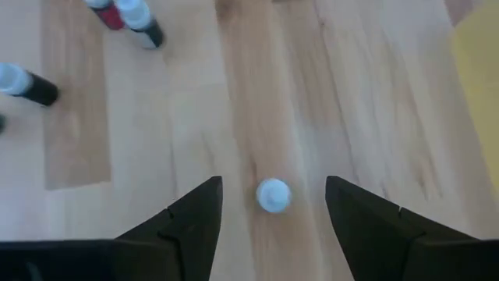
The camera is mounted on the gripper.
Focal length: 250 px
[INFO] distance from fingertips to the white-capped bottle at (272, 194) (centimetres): 2.6
